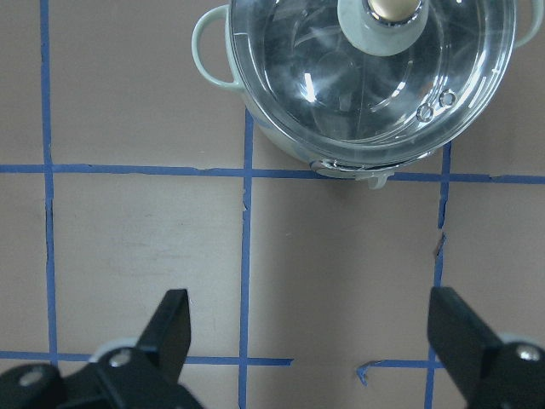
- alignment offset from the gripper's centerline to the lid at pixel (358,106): right: 2.4 inches, then up: 3.3 inches
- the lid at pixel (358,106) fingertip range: 11.1 inches
